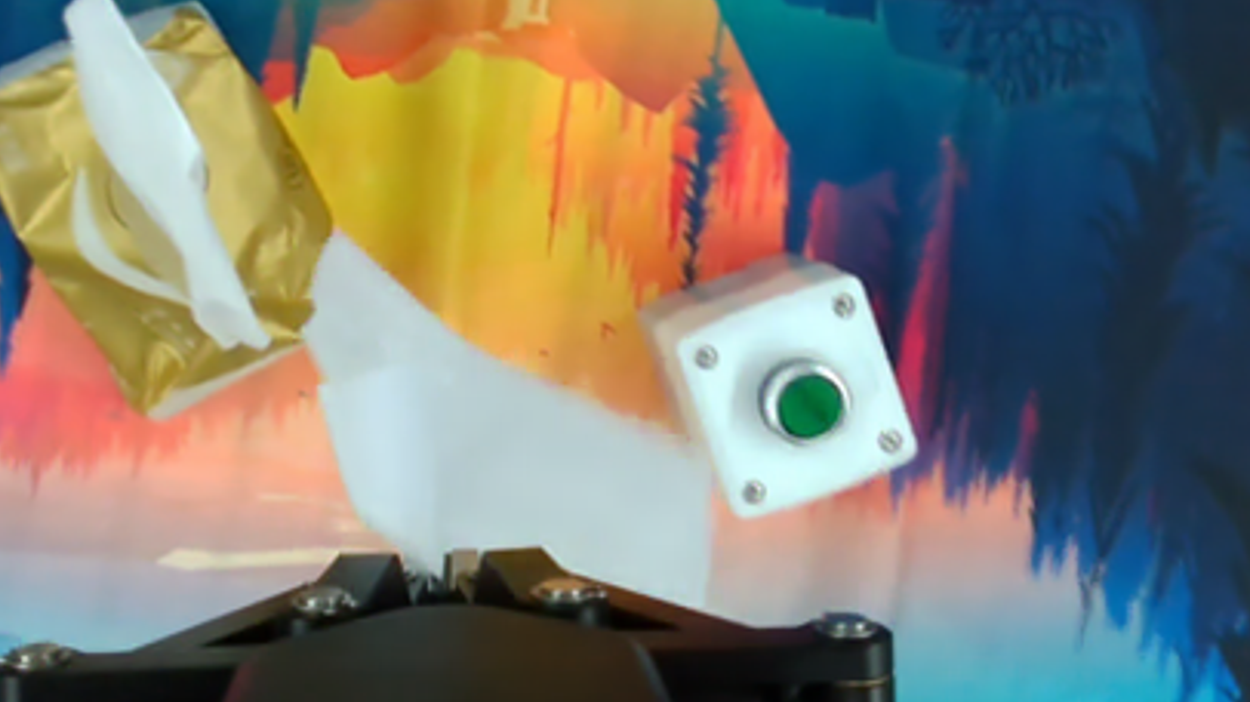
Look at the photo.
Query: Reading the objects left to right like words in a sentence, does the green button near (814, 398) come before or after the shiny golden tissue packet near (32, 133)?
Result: After.
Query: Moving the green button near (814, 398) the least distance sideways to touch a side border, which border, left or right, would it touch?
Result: Right.
